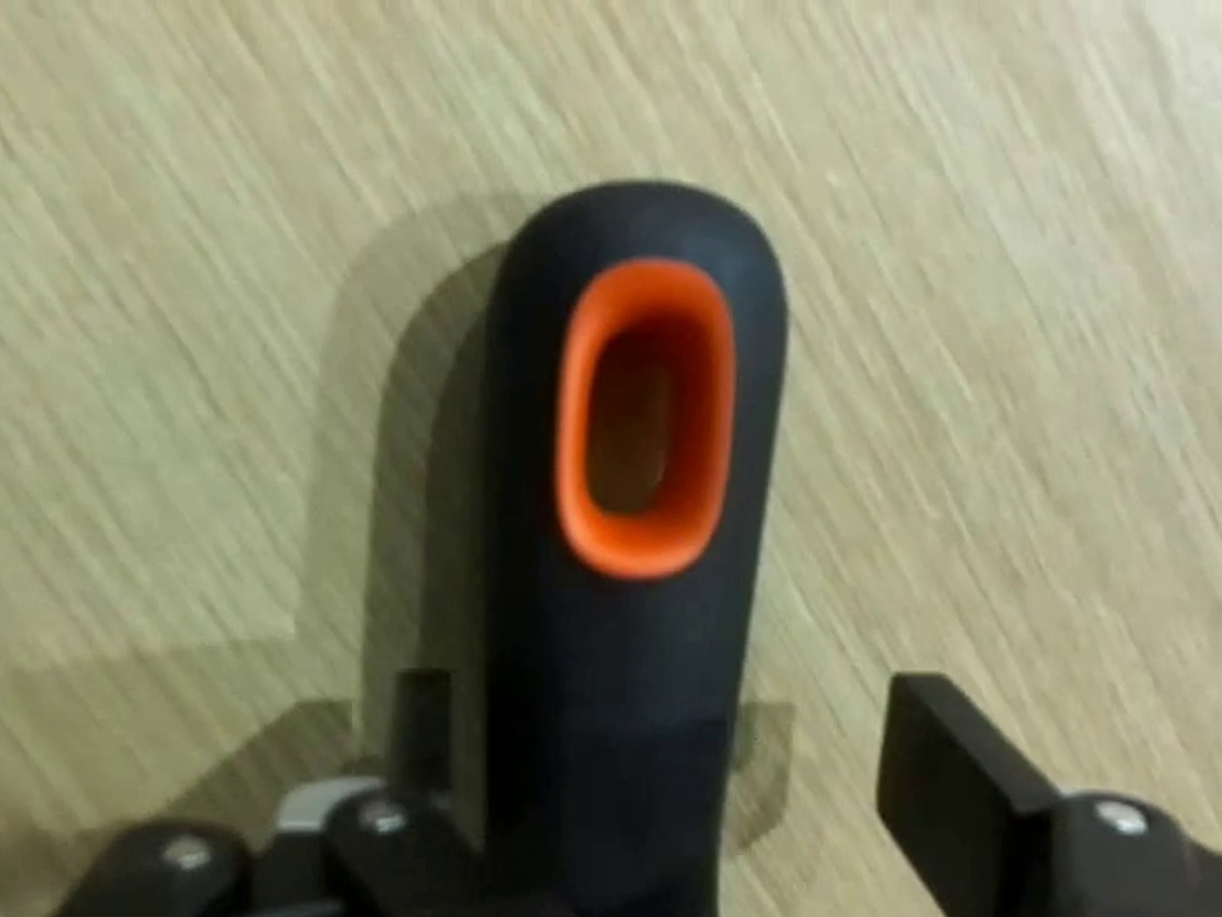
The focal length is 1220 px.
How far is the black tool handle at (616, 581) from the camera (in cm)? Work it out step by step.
Actual size ~ 3.6 cm
Opposite edges: (484, 567), (753, 596)
Apparent size = sqrt((753 - 484)**2 + (596 - 567)**2) = 271 px
Distance = focal length * actual size / apparent size = 1220 * 3.6 / 271 = 16.2 cm
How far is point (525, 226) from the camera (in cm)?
15.6
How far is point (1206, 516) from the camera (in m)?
0.185
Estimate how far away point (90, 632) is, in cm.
18.4
